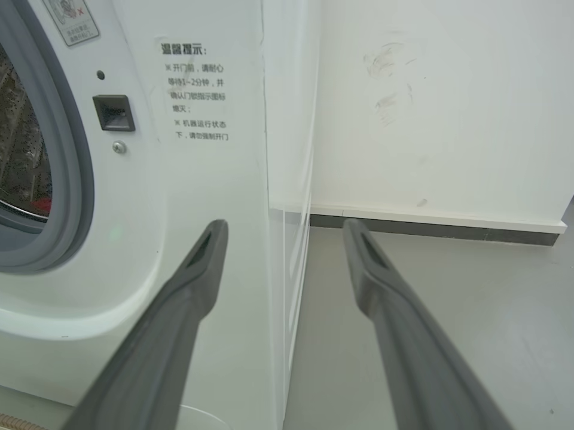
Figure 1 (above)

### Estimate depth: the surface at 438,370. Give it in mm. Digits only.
61

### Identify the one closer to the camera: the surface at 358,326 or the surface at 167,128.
surface at 167,128

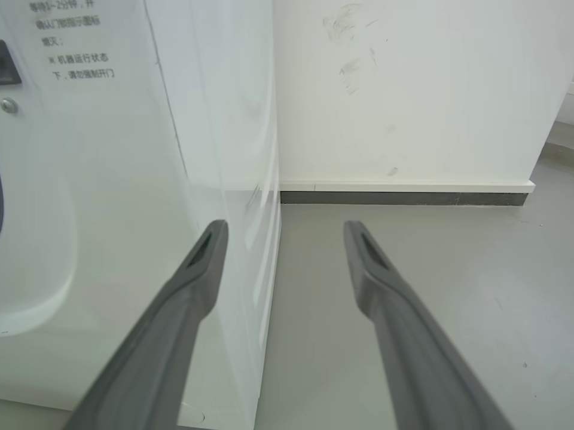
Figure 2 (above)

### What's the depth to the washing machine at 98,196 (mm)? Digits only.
167

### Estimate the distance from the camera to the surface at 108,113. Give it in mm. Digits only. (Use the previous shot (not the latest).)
181

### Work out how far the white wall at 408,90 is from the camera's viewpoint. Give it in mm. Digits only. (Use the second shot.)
687

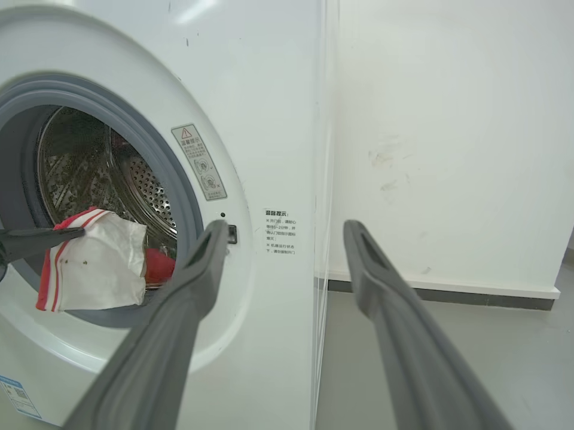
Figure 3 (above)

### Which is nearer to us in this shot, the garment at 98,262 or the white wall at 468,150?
garment

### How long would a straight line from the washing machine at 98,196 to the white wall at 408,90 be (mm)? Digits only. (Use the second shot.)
711

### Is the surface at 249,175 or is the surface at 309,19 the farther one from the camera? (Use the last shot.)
surface at 249,175

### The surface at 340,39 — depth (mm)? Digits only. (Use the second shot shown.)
641

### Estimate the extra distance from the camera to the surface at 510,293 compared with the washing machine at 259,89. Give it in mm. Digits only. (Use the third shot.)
639

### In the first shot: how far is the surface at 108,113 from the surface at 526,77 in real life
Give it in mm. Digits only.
813

